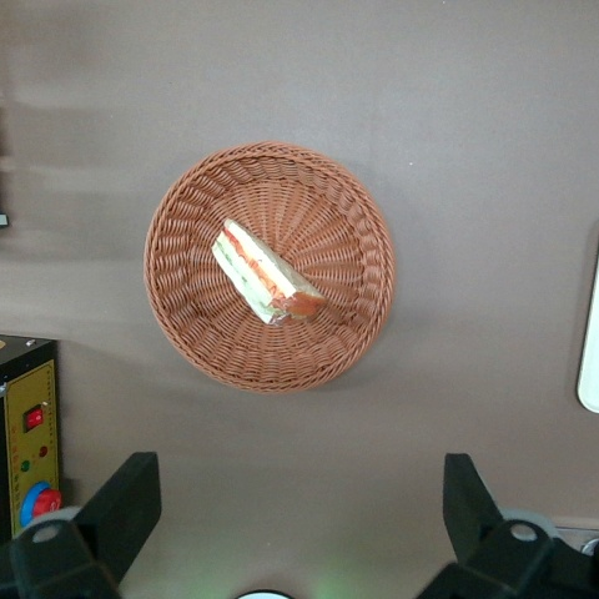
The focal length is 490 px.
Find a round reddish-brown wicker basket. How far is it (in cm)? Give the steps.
Pixel: (189, 325)
Endpoints: (239, 148), (300, 388)
Apparent size = sqrt((300 - 239)^2 + (388 - 148)^2) = 248 px
Real size ≈ 28.9 cm
Distance from the camera = focal length * real size / apparent size = 490 * 28.9 / 248 = 57.1 cm
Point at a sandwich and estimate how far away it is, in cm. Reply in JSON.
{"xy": [266, 273], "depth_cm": 51.5}
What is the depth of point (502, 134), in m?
0.58
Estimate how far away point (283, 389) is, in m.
0.59
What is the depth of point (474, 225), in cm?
60.2
